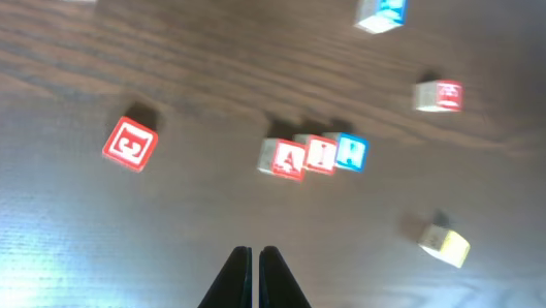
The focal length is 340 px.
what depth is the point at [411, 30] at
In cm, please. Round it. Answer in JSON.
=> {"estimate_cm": 37}
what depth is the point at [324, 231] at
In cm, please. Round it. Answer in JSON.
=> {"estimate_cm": 34}
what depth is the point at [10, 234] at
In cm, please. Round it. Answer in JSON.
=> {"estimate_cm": 23}
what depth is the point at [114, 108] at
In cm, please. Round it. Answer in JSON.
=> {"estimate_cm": 25}
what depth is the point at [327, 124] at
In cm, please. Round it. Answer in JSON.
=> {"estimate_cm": 33}
